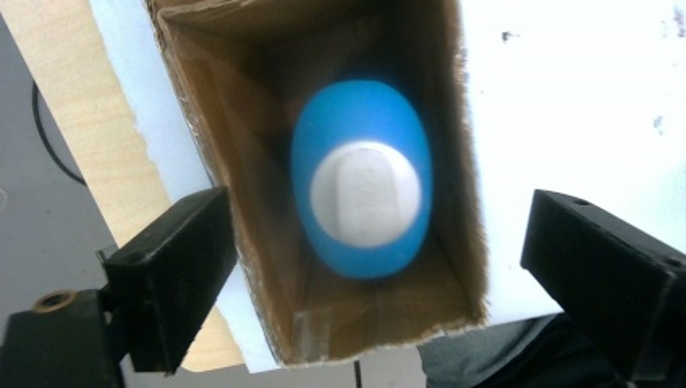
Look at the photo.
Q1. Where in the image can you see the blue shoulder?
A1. I can't tell, because I don't see any blue shoulder.

Q2. Give me the depth of point (20, 298).
A2. About 1.222 m

Q3. Point to the box, then give the depth in metres.
A3. (267, 162), 0.197 m

